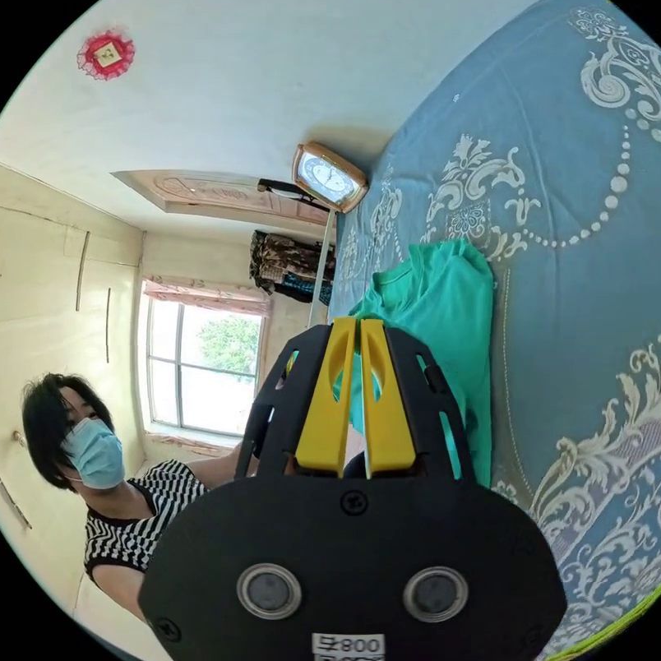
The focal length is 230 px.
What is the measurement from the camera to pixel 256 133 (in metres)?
0.81

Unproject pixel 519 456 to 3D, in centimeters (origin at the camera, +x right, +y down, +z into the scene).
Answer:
(21.3, 14.9, 18.4)

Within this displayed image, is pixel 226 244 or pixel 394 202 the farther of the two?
pixel 226 244

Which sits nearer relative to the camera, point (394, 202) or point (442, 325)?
point (442, 325)

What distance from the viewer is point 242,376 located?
12.961ft

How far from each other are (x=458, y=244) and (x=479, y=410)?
0.856ft

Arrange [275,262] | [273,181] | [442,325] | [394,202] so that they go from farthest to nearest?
[275,262]
[273,181]
[394,202]
[442,325]

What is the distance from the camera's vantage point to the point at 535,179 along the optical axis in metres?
0.19

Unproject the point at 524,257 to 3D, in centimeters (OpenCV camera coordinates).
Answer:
(24.6, -9.3, 21.7)

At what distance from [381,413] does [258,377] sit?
13.257ft

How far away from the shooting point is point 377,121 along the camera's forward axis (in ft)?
2.08

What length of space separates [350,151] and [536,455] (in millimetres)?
1188

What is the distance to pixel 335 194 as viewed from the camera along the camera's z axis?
1.16 metres

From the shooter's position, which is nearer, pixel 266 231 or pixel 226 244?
pixel 266 231

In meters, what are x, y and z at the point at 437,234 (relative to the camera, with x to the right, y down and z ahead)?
(0.221, -0.201, 0.422)

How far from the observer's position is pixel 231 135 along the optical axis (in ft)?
2.69

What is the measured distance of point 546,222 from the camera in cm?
18.1

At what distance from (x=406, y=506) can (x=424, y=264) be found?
0.47 metres

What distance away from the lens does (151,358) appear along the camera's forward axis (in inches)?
146.26

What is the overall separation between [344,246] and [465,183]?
0.97 m

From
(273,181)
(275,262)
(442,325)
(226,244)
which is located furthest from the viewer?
(226,244)

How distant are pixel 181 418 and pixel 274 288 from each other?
3.36 meters

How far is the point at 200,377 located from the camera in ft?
12.72
